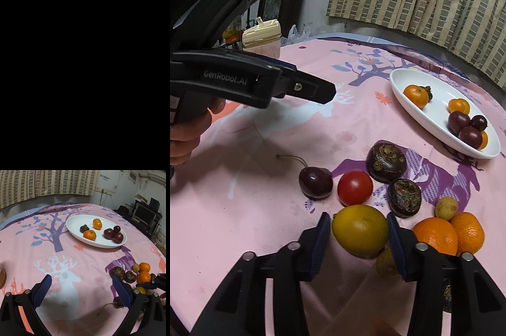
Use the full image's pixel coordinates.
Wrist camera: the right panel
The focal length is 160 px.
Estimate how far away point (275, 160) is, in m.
0.146
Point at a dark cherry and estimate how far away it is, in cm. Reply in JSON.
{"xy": [315, 182], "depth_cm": 11.9}
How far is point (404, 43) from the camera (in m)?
0.782
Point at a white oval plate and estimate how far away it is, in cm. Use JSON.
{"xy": [435, 113], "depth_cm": 24.8}
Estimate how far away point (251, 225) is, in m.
0.109
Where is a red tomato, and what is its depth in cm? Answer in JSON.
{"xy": [355, 187], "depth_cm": 12.4}
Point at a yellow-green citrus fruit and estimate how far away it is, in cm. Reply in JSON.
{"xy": [360, 229], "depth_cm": 10.1}
